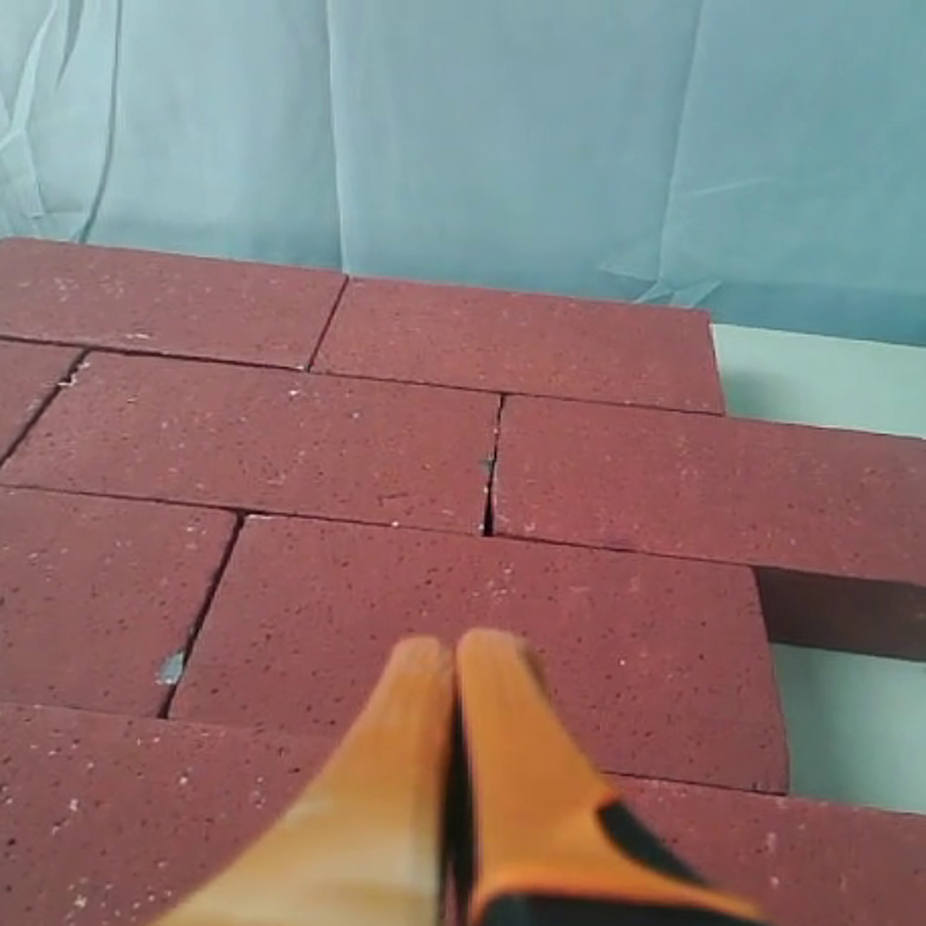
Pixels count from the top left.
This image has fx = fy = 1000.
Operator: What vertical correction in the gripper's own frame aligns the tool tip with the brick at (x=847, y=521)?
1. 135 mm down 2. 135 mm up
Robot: 1. 135 mm down
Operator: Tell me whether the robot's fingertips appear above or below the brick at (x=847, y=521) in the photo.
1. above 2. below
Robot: 2. below
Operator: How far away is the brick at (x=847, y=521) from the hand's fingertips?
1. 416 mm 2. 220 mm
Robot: 1. 416 mm
